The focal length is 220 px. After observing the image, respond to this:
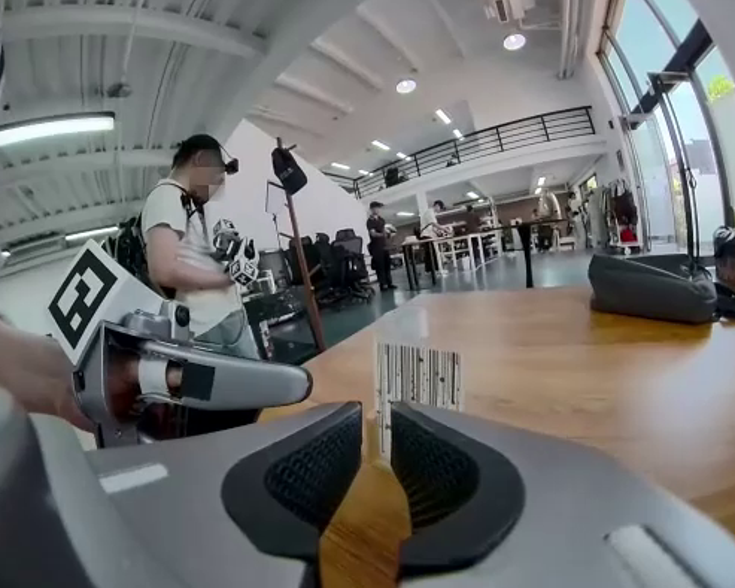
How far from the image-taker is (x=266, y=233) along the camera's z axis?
9.362ft

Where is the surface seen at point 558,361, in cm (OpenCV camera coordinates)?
(30.2, 11.1, 28.5)

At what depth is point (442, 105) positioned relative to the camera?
4.17m

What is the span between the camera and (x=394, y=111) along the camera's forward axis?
14.882ft

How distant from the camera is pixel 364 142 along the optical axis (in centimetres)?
543.3

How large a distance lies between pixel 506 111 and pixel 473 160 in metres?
1.42

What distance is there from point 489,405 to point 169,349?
32.9 centimetres

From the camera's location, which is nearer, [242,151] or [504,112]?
[242,151]

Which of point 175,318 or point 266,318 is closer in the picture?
point 175,318

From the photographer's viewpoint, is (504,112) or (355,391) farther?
(504,112)

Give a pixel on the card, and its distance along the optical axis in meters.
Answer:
[416, 376], 0.181 meters

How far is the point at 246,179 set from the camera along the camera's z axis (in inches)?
104.11

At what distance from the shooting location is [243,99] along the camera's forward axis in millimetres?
1506

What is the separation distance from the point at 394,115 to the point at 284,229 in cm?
434.8

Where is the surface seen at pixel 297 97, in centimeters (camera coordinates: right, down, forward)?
(-147.9, -400.9, 364.2)

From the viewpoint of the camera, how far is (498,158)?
4.24 meters

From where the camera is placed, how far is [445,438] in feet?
0.23

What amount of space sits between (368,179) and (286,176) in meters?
6.02
